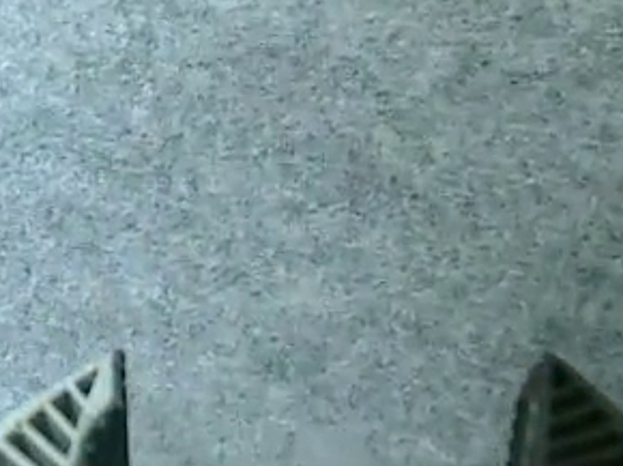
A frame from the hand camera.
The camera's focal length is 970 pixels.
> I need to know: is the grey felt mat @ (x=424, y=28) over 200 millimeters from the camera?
Yes.
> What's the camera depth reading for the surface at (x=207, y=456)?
Approximately 265 millimeters.
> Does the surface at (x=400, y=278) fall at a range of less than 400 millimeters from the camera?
Yes.
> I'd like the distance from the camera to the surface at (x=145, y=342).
Approximately 276 millimeters.
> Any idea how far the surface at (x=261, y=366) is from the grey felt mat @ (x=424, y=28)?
Approximately 110 millimeters.
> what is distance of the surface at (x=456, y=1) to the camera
Approximately 294 millimeters.
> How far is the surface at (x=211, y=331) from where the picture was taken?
Approximately 274 millimeters.
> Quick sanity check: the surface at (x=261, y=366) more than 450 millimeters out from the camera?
No.
